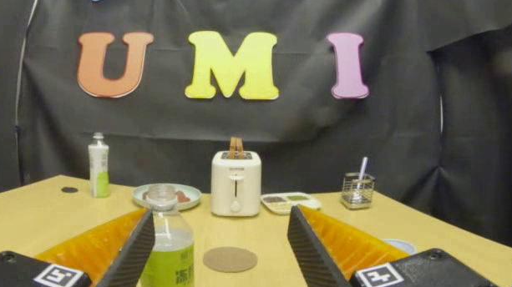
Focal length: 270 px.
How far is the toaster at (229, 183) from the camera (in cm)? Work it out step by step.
Real size: about 11.7 cm
Edge pixels: (211, 183), (261, 183)
Apparent size = 261 - 211 = 50 px
Depth = focal length * real size / apparent size = 270 * 11.7 / 50 = 63.2 cm
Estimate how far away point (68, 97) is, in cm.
91.5
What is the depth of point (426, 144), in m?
0.866
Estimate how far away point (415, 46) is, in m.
0.937
